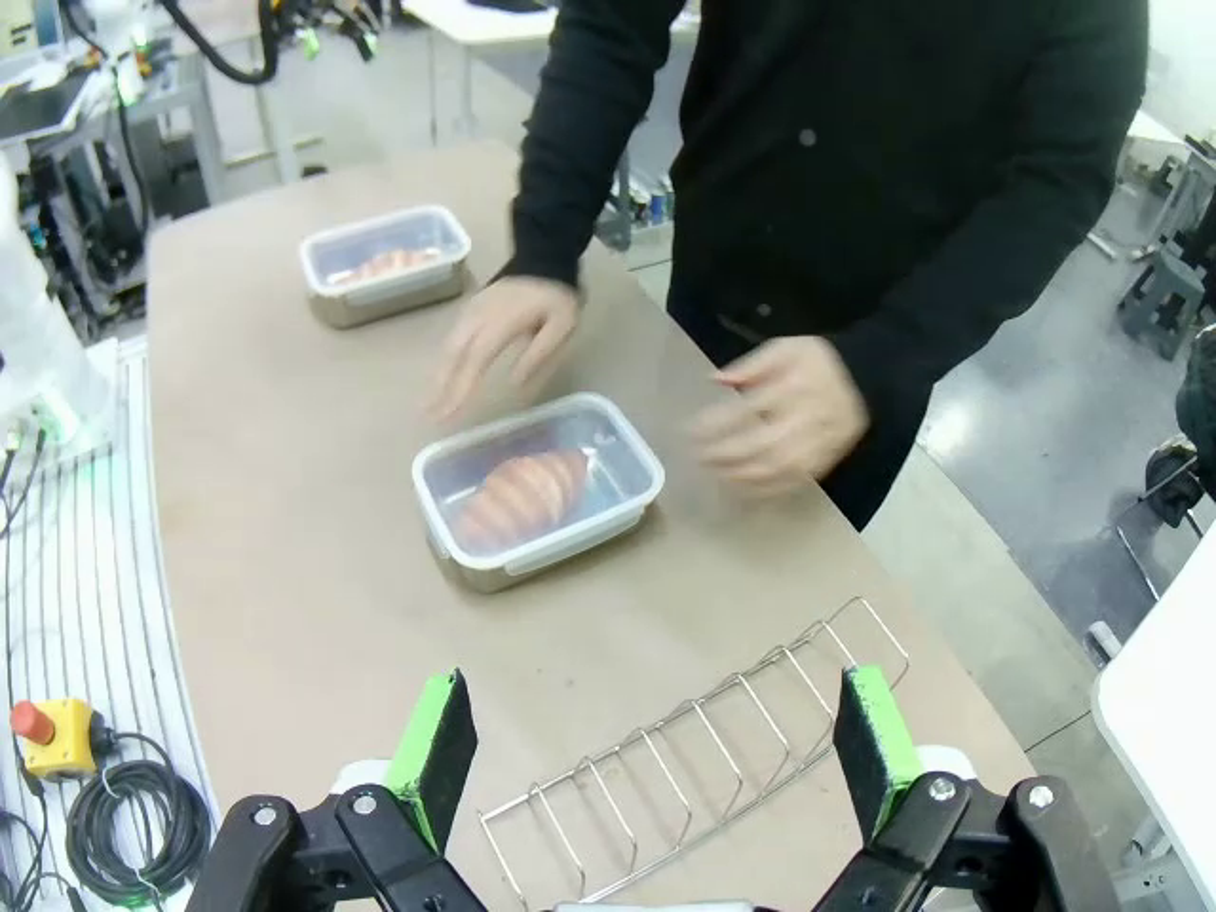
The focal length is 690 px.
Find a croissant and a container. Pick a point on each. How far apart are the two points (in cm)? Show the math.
Croissant: at (529, 493), depth ≈ 56.2 cm
Container: at (576, 479), depth ≈ 59.7 cm
Difference across the image ≈ 3.9 cm
Depth difference = 59.7 − 56.2 = 3.5 cm
Total distance = √(difference across the image² + depth difference²) = √(3.9² + 3.5²) = 5.2 cm
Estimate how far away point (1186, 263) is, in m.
2.228
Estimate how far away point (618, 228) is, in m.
2.457
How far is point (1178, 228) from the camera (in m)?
2.552
